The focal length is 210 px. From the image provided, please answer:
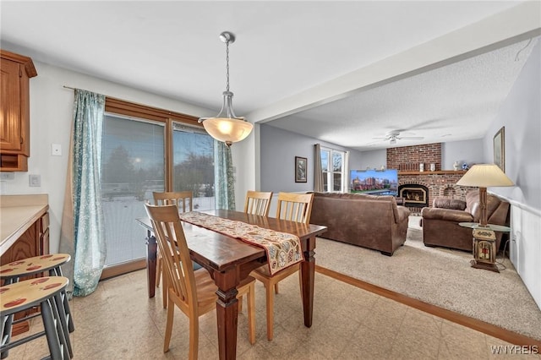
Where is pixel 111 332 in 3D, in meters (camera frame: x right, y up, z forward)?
(-1.21, -1.16, 1.61)

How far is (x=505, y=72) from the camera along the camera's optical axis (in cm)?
240

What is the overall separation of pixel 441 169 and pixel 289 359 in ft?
25.1

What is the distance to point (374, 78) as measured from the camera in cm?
220

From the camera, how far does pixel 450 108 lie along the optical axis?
3.59 metres

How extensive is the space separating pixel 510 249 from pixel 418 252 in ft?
3.29

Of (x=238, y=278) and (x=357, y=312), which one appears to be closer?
(x=238, y=278)

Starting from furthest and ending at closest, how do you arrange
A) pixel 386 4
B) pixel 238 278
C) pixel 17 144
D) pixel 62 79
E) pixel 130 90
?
pixel 130 90
pixel 62 79
pixel 17 144
pixel 386 4
pixel 238 278

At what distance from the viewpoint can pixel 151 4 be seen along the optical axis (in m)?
1.46

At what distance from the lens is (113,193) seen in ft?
8.59

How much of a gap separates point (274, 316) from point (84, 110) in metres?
2.85

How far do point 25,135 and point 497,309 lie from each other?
4379mm

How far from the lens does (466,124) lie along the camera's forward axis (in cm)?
455

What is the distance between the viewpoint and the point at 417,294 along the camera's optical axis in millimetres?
2070

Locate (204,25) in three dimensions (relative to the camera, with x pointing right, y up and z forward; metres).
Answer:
(-0.52, 1.21, 1.66)

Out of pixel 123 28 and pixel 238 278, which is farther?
pixel 123 28

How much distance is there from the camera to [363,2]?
1.46m

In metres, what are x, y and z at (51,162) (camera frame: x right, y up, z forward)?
(-2.24, 0.18, 2.16)

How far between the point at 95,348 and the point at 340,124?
4816mm

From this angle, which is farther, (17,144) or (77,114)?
(77,114)

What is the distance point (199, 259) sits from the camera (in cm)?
114

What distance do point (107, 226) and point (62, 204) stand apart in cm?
51

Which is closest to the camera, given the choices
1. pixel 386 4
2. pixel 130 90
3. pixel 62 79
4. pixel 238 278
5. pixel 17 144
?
pixel 238 278
